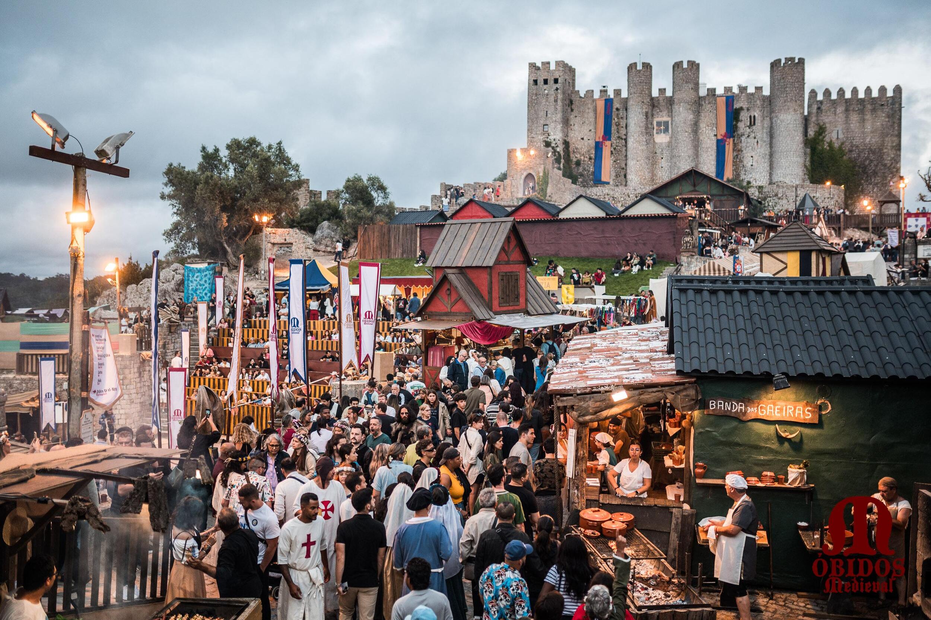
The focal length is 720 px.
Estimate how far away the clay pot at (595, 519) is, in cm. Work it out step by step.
Edges: (579, 518), (610, 518)
Real size ≈ 35.6 cm
Size in the image = 610 − 579 = 31 px
Depth = focal length × real size ÷ size in the image = 720 × 35.6 ÷ 31 = 826.8 cm
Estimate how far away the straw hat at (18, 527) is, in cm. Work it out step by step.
Edges: (2, 537), (27, 513)
Real size ≈ 24.2 cm
Size in the image = √((27 − 2)² + (537 − 513)²) = 35 px
Depth = focal length × real size ÷ size in the image = 720 × 24.2 ÷ 35 = 497.8 cm
